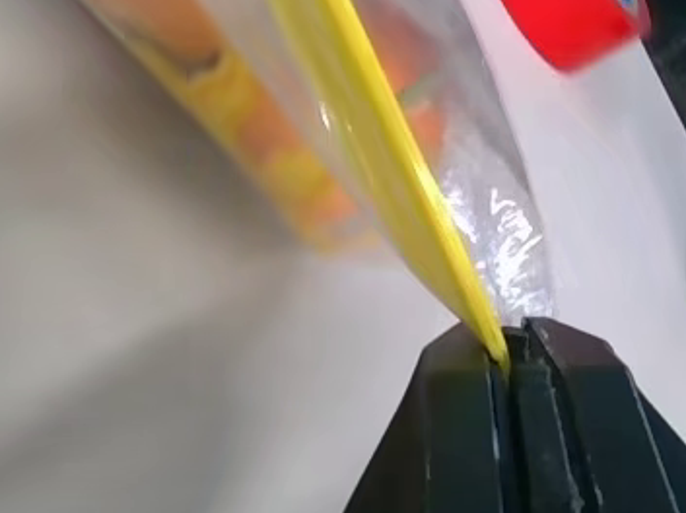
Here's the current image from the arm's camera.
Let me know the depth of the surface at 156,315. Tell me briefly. Seen from the camera, the surface at 156,315 lies at a depth of 5.4in.
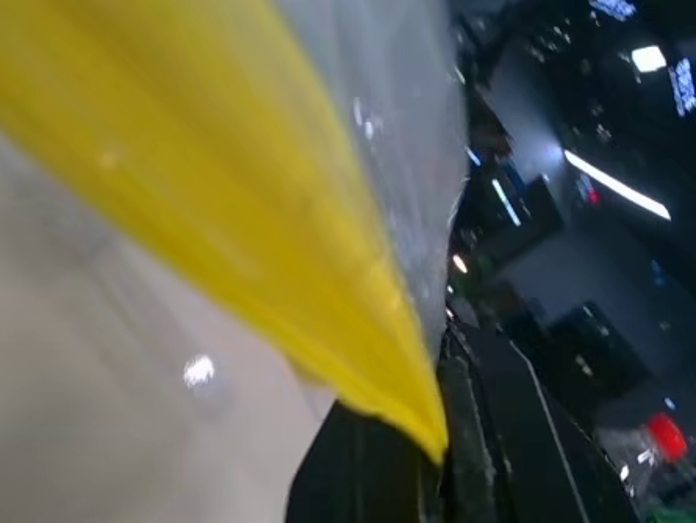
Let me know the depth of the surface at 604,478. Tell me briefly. Seen from the camera, the surface at 604,478 lies at a depth of 2.4in.
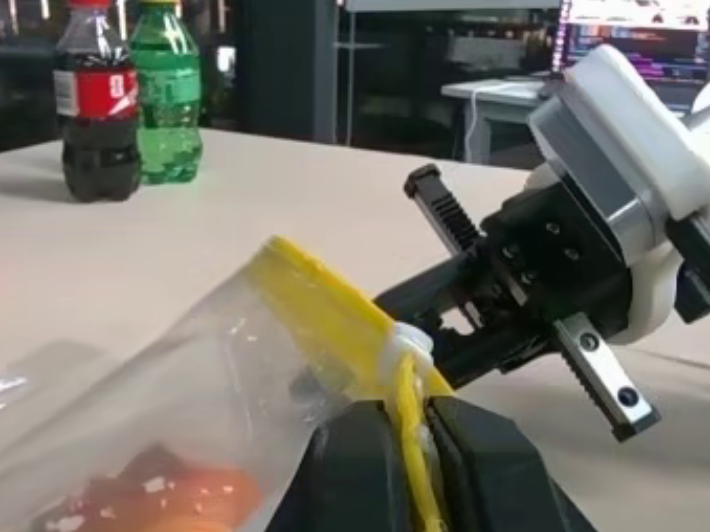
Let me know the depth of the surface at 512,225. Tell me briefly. Seen from the camera, the surface at 512,225 lies at a depth of 9.7in.
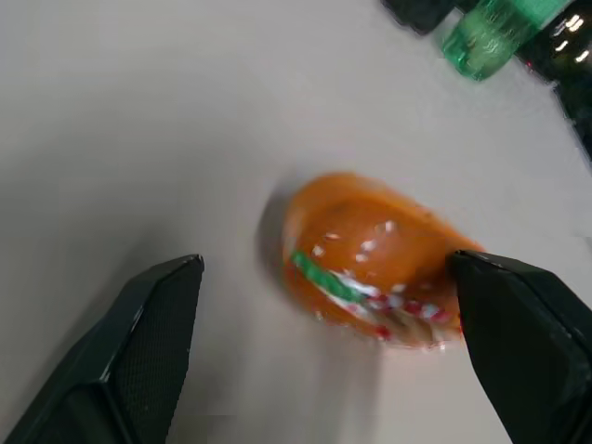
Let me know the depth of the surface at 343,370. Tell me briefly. Seen from the camera, the surface at 343,370 lies at a depth of 4.3in.
